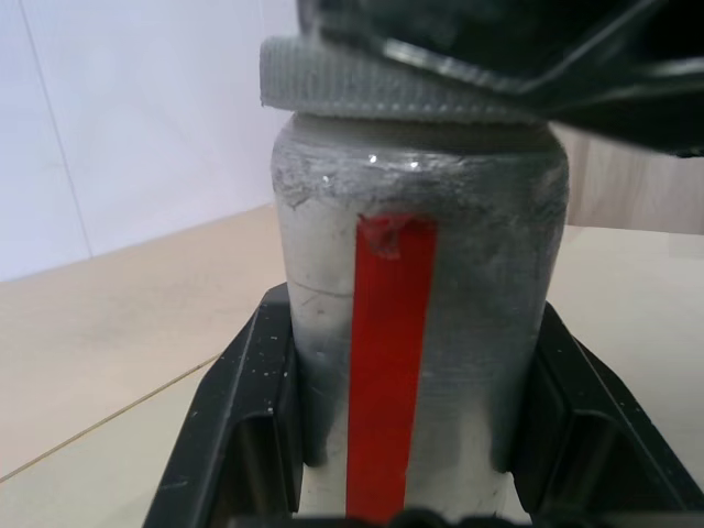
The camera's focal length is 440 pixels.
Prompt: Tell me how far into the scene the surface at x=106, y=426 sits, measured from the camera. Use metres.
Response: Approximately 0.267 m.

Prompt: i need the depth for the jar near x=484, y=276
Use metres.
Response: Approximately 0.055 m.

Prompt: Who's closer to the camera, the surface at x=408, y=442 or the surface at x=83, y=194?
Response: The surface at x=408, y=442.

